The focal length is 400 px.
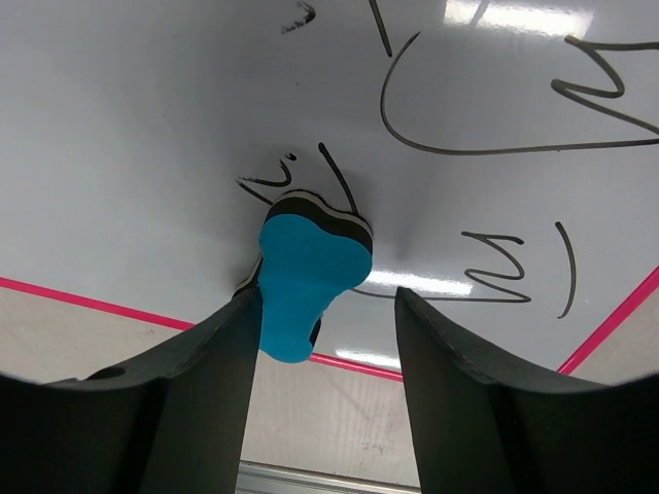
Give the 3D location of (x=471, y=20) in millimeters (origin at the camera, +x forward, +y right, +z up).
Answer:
(107, 38, 63)

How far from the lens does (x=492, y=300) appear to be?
0.533ft

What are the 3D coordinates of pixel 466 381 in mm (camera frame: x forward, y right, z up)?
(73, 25, -24)

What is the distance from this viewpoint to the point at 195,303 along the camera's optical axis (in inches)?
7.21

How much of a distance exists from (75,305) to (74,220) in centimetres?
5.2

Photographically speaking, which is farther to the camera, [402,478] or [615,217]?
[402,478]

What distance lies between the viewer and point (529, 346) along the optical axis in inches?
6.99

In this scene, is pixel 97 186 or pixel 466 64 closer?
pixel 466 64

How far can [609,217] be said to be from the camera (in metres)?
0.137

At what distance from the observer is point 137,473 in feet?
0.201

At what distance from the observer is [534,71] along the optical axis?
11.3 centimetres

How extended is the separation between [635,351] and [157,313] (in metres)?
0.219

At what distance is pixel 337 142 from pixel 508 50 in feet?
0.181

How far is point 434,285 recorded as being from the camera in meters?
0.160

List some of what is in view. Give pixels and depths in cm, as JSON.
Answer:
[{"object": "board", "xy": [154, 154], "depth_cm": 14.1}, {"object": "eraser", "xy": [304, 278], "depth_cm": 14.0}]

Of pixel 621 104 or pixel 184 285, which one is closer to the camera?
pixel 621 104

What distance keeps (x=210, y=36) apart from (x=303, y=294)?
0.287 ft

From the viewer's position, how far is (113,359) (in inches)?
8.41
